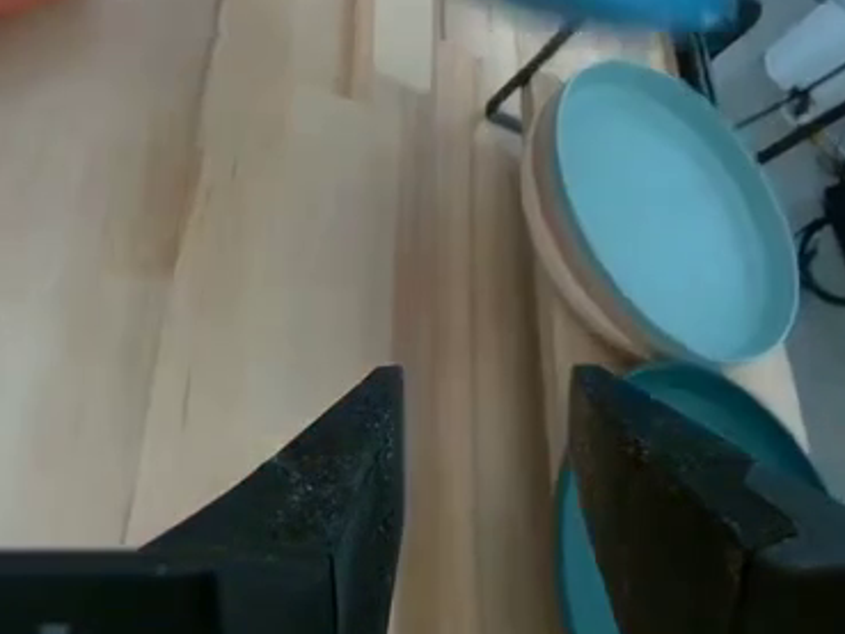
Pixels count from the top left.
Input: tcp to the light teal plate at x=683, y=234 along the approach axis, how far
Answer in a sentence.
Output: The axial distance from the jaws to the light teal plate at x=683, y=234 is 344 millimeters.
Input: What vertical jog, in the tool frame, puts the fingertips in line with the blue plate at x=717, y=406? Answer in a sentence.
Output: The up/down move of the end effector in its own frame that lines it up with the blue plate at x=717, y=406 is 174 millimeters down.
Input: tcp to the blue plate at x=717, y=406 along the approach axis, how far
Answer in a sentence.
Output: The axial distance from the jaws to the blue plate at x=717, y=406 is 283 millimeters.
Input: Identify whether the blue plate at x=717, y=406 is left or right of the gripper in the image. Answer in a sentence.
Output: To grasp the blue plate at x=717, y=406, the jaws have to slide right.
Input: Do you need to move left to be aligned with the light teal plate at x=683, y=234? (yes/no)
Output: No
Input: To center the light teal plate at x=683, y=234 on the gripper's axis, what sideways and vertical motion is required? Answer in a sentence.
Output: Aligning the claw with the light teal plate at x=683, y=234 in gripper coordinates takes 149 millimeters to the right and 88 millimeters down.
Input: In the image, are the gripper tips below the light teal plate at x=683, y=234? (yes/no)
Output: Yes.
